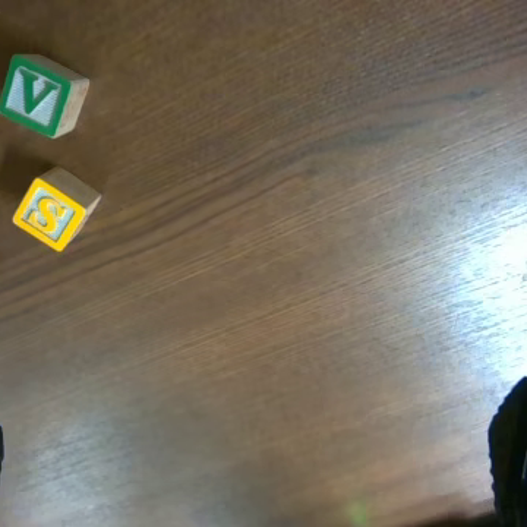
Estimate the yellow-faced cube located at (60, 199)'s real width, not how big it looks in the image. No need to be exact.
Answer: 3 centimeters
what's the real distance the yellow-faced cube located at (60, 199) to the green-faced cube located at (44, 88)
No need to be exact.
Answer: 5 centimeters
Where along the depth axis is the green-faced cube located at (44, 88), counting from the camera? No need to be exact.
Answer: 23 centimeters
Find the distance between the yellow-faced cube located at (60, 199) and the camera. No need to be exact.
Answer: 25 centimeters
